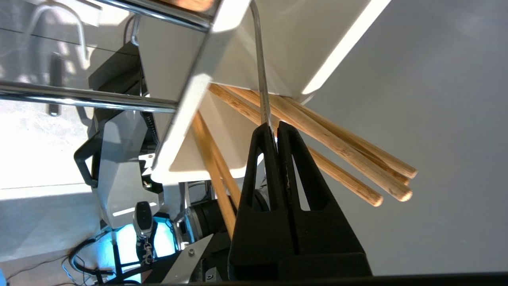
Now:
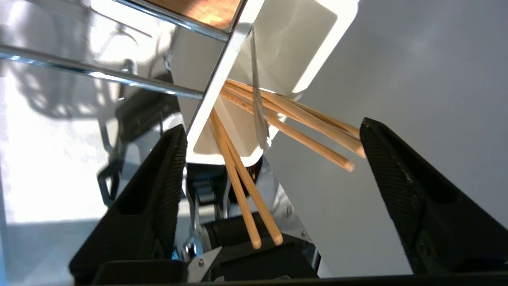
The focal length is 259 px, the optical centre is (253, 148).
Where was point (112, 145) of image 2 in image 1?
[89, 118]
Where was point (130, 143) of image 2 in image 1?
[108, 121]
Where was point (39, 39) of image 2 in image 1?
out of view
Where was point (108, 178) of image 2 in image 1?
[87, 159]
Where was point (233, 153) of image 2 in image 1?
[221, 165]
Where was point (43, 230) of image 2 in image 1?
[26, 205]
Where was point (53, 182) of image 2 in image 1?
[29, 159]
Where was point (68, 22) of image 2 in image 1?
out of view
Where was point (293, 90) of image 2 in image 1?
[302, 91]
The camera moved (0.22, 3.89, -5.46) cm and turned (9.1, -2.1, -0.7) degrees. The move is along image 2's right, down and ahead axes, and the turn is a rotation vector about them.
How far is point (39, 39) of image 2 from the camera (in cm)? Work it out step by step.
In image 1: out of view, so can't triangulate
Depth by eye ~ 56.7 cm
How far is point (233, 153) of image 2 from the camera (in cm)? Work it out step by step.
In image 1: (221, 165)
Lens distortion: small
With the camera's turn undone = (221, 165) rotated by (-9.1, 2.1, 0.7) degrees = (230, 207)
Parallax in y = 207 - 153 = 54 px
Pixels from centre = 207 - 148 = 59 px
Depth = (focal length * move down - pixels from centre * move ahead) / parallax = (259 * 3.89 - 59 * (-5.46)) / 54 = (1007.51 - (-322.14)) / 54 = 1329.65 / 54 = 24.6 cm
